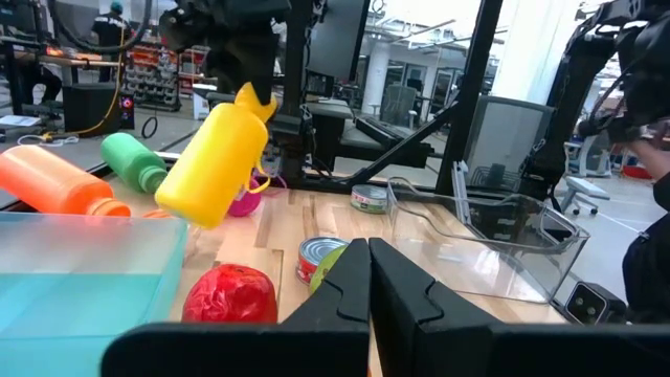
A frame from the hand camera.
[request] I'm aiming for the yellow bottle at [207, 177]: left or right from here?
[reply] Left!
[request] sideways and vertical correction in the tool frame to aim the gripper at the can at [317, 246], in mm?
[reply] The alignment correction needed for the can at [317, 246] in gripper coordinates is 38 millimetres left and 165 millimetres down.
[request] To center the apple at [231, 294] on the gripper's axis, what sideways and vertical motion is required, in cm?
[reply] Move the gripper 9.7 centimetres left and 11.8 centimetres down.
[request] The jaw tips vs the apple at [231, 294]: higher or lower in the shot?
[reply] The jaw tips are higher in the shot.
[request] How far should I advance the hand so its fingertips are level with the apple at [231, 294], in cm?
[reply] 13.5 centimetres.
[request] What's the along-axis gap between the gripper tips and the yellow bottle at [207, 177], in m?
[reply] Close to 0.241 metres.
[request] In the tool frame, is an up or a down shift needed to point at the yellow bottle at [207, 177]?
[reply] The gripper should go down.
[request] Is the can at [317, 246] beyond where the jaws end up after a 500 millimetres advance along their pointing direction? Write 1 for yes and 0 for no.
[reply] 0
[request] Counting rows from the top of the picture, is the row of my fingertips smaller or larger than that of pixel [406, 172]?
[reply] The row number is larger for the fingertips.
